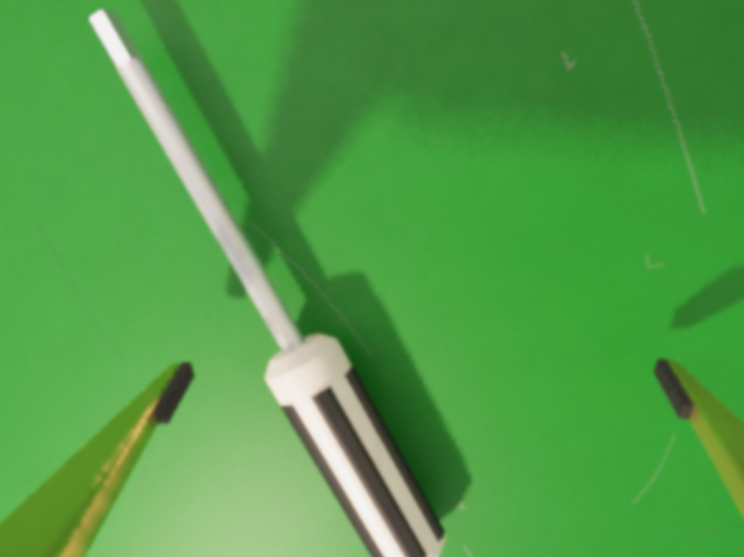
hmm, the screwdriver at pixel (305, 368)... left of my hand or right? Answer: left
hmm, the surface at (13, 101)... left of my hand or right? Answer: left
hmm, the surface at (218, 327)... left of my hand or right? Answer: left
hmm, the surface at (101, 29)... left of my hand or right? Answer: left
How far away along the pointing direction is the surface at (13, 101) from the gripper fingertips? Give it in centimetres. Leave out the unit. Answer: 3.4
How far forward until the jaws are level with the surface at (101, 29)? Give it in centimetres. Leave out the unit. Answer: 2.3
